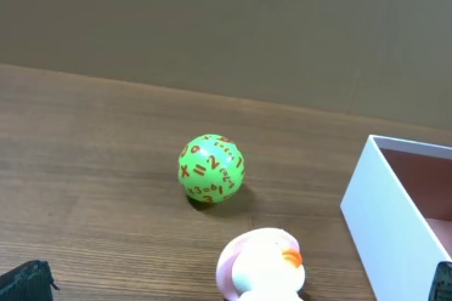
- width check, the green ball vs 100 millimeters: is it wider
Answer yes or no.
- no
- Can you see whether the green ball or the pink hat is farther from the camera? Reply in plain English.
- Of the pair the green ball and the pink hat, the one farther out is the green ball.
